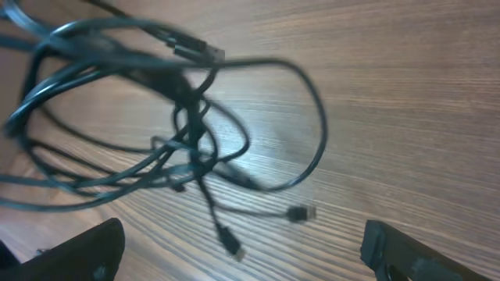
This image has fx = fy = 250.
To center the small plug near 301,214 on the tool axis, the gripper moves 6.0 cm right and 12.5 cm down.
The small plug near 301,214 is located 20.8 cm from the end effector's fingertips.
